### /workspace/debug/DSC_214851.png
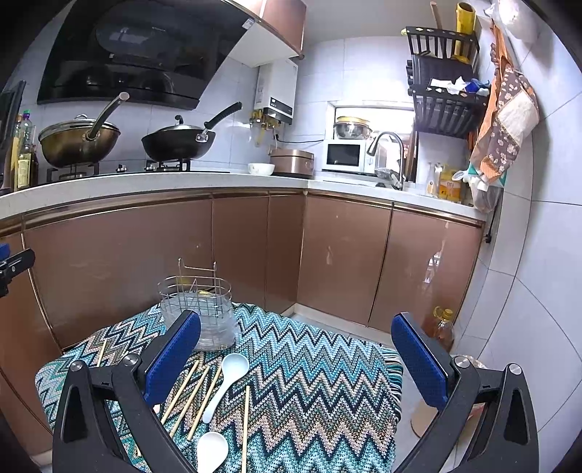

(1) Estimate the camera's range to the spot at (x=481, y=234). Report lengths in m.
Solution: 0.738
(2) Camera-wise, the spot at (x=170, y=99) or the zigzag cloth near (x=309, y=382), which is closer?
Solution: zigzag cloth near (x=309, y=382)
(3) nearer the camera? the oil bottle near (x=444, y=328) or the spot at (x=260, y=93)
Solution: oil bottle near (x=444, y=328)
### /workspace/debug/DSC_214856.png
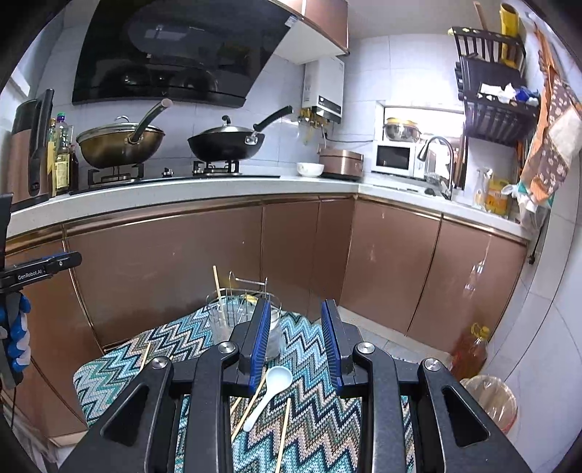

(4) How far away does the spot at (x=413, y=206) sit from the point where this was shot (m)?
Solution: 0.911
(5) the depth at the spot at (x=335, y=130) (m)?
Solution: 1.639
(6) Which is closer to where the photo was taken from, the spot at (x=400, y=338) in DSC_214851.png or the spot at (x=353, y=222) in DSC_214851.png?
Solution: spot at (x=400, y=338) in DSC_214851.png
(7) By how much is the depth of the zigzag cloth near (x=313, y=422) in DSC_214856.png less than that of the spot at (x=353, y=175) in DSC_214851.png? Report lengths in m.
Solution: 1.233
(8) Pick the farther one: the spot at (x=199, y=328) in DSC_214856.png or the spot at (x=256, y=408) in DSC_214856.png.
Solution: spot at (x=199, y=328) in DSC_214856.png
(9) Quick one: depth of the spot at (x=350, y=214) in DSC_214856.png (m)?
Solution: 1.109
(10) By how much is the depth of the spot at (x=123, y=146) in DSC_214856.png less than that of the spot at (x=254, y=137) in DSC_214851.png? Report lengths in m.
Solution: 1.037
